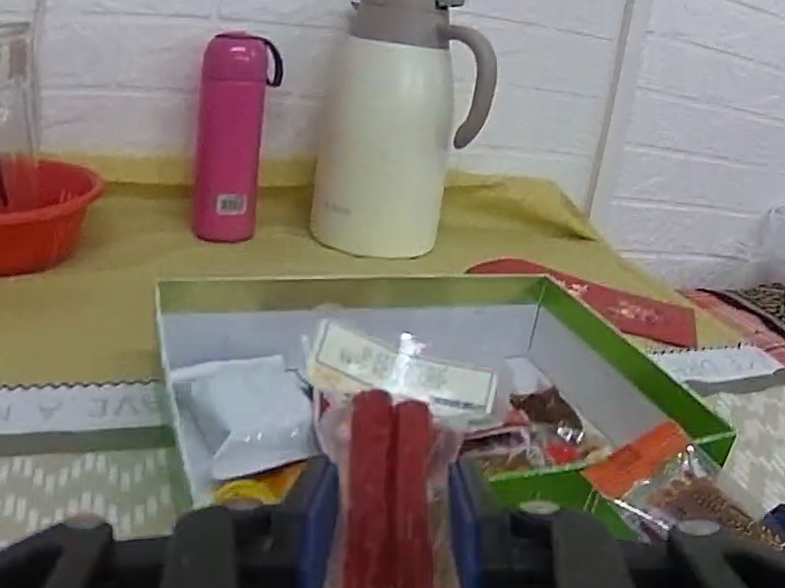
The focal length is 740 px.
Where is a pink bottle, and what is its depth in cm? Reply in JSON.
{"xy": [236, 79], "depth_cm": 64.1}
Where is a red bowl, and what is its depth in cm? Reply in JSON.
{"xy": [29, 239], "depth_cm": 53.4}
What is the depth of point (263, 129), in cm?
68.5
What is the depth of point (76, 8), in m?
0.623
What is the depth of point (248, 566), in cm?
9.5
